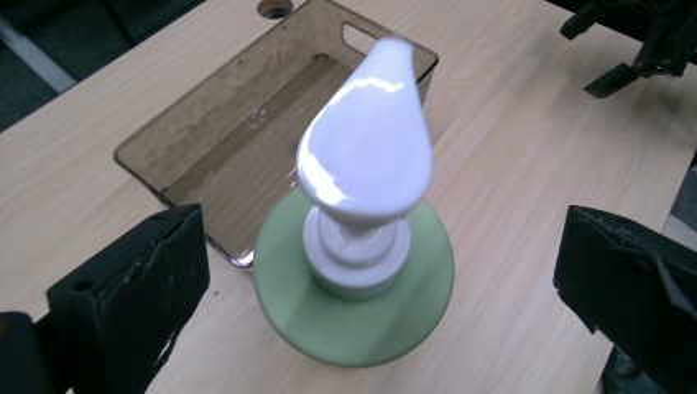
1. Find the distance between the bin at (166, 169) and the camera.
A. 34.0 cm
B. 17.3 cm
A
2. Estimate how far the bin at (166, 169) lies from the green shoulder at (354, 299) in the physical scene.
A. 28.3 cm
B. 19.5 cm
A
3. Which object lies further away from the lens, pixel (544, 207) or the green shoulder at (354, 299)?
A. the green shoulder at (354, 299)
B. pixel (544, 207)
B
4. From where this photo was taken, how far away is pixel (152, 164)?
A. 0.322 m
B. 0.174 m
A
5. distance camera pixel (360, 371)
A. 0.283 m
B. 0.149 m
A
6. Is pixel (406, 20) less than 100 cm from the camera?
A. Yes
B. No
A
